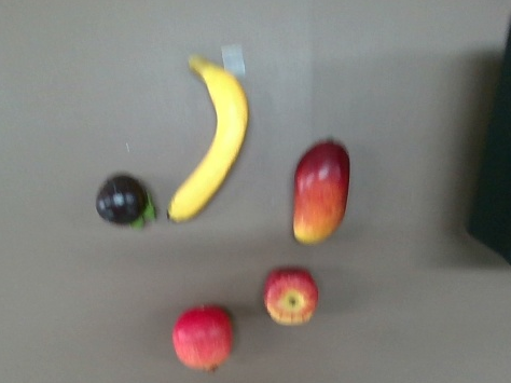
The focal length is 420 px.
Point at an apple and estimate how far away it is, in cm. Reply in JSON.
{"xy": [291, 291], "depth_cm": 49.8}
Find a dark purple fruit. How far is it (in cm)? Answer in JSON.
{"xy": [121, 202], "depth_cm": 47.9}
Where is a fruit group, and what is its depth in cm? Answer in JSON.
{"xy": [321, 175], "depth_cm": 46.5}
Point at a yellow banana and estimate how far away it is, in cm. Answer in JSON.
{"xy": [195, 193], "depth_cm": 49.3}
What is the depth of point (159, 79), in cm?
49.6
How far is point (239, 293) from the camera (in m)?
0.562
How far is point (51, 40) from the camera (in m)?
0.488
